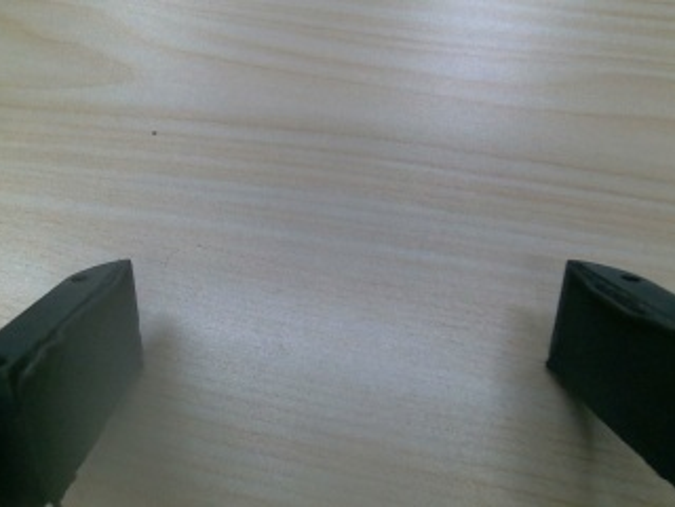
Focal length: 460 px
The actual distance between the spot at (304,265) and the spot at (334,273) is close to 0.007 m.
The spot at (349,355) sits 0.101 m from the camera.
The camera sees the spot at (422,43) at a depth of 0.151 m.
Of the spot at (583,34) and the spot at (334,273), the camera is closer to the spot at (334,273).
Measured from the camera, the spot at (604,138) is 0.136 m away.
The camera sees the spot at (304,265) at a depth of 0.111 m.
